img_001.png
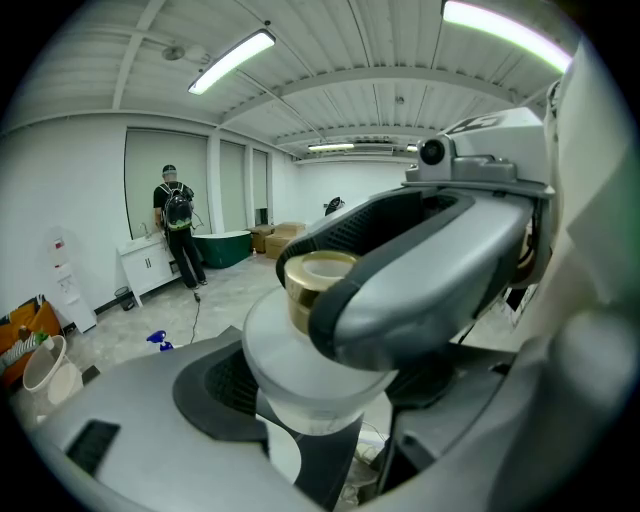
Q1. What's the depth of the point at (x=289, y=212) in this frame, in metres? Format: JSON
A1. {"answer_m": 5.22}

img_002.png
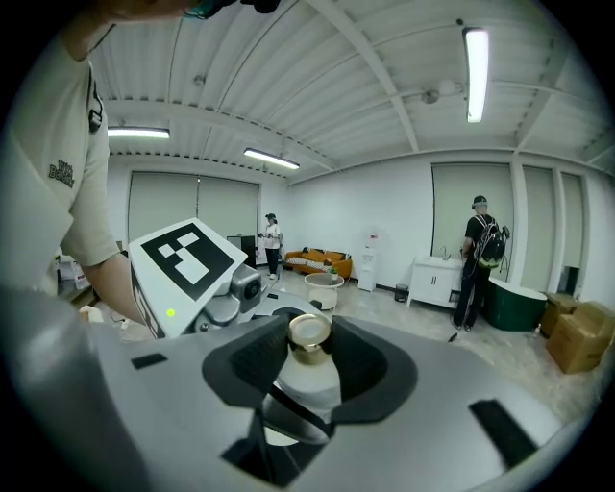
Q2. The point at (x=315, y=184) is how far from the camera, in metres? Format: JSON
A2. {"answer_m": 4.16}

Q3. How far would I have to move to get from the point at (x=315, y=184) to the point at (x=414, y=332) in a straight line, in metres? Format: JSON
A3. {"answer_m": 4.17}

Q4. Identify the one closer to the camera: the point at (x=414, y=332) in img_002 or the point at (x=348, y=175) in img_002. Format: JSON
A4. {"answer": "point at (x=414, y=332) in img_002"}

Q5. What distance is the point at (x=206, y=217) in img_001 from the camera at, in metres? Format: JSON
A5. {"answer_m": 2.76}

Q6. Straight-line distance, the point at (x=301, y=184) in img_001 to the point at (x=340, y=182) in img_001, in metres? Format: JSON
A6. {"answer_m": 1.48}

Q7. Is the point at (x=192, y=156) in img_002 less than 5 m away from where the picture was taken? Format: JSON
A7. {"answer": true}

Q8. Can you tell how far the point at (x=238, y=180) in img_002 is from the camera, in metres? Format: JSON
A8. {"answer_m": 3.85}

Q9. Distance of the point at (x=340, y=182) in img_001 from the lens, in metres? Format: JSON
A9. {"answer_m": 4.84}

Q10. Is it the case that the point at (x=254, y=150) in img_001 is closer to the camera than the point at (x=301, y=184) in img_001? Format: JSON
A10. {"answer": true}

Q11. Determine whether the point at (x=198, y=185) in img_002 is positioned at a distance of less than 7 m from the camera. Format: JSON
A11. {"answer": true}

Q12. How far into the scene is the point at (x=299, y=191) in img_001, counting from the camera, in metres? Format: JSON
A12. {"answer_m": 5.45}

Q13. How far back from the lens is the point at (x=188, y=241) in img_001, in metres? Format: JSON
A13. {"answer_m": 1.76}

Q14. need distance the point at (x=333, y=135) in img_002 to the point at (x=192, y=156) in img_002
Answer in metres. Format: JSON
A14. {"answer_m": 3.31}

